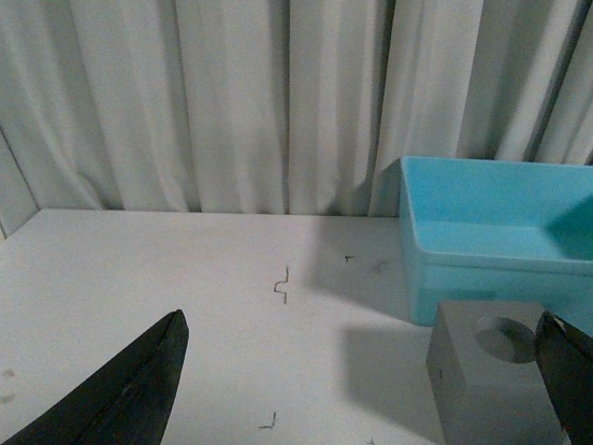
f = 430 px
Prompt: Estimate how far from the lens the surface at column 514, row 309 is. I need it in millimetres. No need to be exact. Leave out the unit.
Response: 359

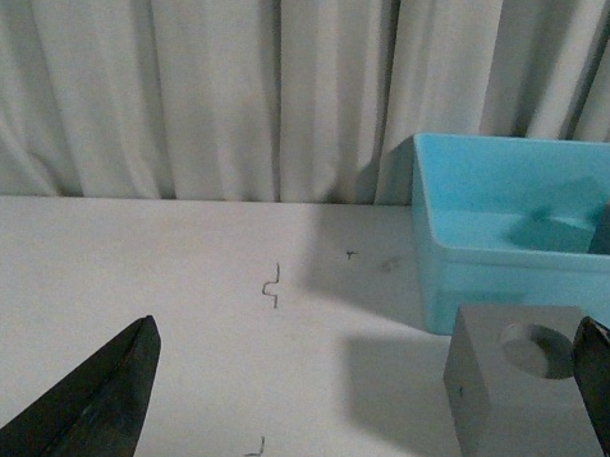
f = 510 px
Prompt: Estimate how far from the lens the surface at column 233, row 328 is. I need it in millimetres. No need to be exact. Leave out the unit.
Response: 470

